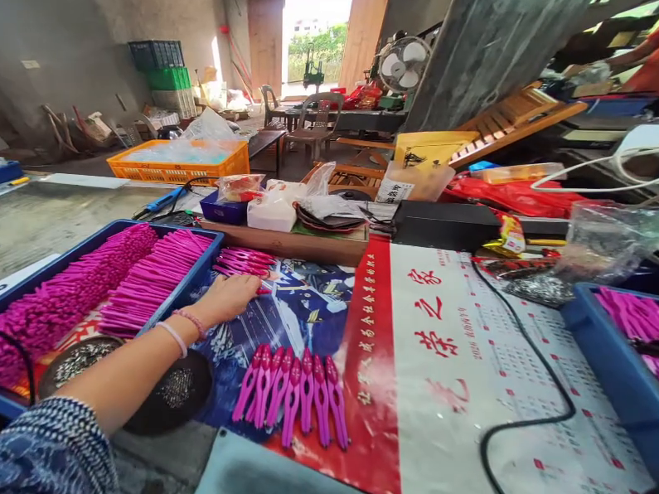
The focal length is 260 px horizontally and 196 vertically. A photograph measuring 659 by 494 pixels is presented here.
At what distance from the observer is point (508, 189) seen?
32.27 inches

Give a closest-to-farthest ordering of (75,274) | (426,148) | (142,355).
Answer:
(142,355)
(75,274)
(426,148)

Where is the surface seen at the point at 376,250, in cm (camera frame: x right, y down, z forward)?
(9.5, 0.8, 64.2)

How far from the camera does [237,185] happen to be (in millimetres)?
454

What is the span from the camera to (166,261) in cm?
42.1

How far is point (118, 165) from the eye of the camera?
0.795 m

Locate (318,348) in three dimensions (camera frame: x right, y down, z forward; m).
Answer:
(-0.021, 0.200, 0.425)

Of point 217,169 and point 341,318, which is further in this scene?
point 217,169

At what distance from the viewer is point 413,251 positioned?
658mm

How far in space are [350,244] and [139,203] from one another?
0.677 metres

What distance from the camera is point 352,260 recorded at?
1.848ft

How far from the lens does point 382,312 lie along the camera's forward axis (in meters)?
0.509

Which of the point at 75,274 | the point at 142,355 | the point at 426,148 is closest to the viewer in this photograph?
the point at 142,355

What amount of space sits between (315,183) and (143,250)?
0.415 meters

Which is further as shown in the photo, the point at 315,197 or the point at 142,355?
the point at 315,197

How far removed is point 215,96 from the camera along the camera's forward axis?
3872 millimetres

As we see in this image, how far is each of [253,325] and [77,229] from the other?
0.620 meters

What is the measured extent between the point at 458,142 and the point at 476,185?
0.162 meters

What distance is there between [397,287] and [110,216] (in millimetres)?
789

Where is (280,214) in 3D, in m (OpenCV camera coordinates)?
(-0.087, -0.078, 0.477)

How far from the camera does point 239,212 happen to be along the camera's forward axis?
1.585 ft

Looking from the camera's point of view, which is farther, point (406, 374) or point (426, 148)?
point (426, 148)

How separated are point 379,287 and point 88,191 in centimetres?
105.7
